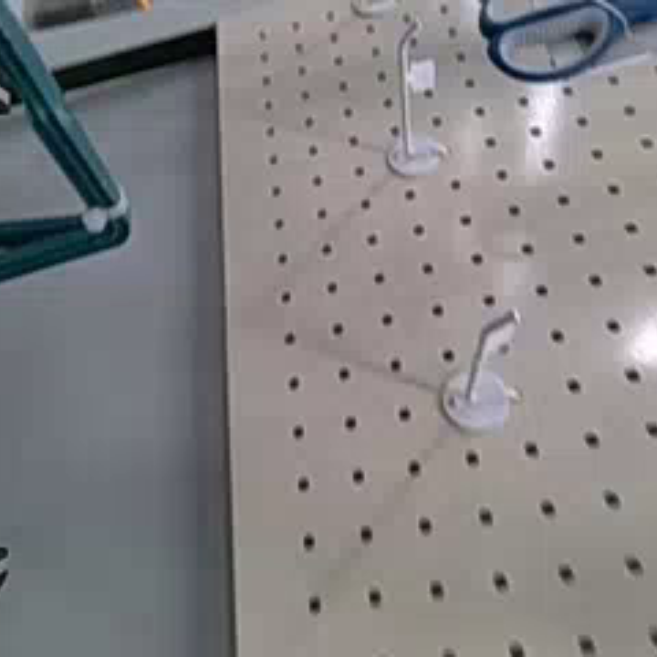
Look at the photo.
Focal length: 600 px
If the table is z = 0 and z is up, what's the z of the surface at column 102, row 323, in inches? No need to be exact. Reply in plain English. It's 0 inches up.
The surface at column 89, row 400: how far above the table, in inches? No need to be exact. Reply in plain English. It's 0 inches up.
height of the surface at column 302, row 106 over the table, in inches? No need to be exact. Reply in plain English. Its height is 1 inch.
